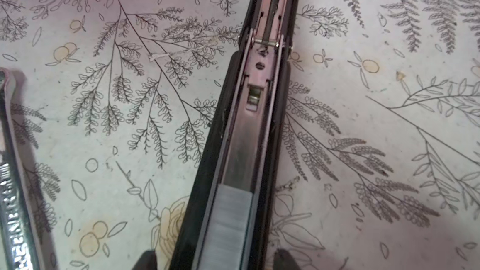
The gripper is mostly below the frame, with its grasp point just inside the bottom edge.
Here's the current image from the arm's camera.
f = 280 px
- L/R offset from the gripper to the chrome wrench at column 7, row 176 (m): 0.090 left
- the chrome wrench at column 7, row 176 forward separation from the jaw tips along the gripper's pointing direction (m): 0.036
- gripper line to the chrome wrench at column 7, row 176, vertical (wrist cam) (m): 0.007 up
